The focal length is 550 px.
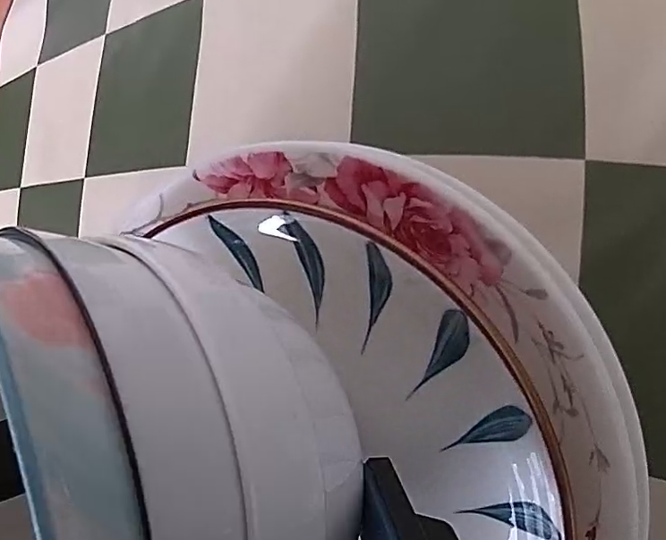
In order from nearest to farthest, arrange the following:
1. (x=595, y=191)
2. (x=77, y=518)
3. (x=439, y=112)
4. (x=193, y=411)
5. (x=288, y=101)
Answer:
(x=77, y=518)
(x=193, y=411)
(x=595, y=191)
(x=439, y=112)
(x=288, y=101)

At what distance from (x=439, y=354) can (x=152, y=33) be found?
19.8 cm

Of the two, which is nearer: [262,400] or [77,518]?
[77,518]

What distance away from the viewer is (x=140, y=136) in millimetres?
232

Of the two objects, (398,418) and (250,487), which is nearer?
(250,487)

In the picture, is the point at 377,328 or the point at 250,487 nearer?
the point at 250,487

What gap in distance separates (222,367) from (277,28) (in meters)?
0.15

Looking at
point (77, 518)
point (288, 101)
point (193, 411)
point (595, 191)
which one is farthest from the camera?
point (288, 101)

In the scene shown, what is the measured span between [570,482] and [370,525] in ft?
0.14

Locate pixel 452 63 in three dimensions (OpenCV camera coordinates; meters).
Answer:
(0.037, -0.063, 0.158)

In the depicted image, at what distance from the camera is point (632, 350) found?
0.421 ft

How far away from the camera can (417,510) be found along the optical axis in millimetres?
134

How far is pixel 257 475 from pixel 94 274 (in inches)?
1.63

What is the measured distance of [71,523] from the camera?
0.06 m

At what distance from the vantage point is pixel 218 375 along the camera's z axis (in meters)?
0.09

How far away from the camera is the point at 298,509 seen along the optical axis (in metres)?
0.09

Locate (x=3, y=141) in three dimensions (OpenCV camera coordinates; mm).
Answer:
(-215, -92, 315)

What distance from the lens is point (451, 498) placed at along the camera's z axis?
12.8cm

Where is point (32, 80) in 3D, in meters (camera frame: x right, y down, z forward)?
(-0.183, -0.125, 0.297)

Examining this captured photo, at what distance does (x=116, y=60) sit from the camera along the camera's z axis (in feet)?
0.81

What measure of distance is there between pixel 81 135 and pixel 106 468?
24.0 centimetres

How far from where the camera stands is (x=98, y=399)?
0.07 m

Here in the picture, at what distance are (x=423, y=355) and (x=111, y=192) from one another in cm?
17.6
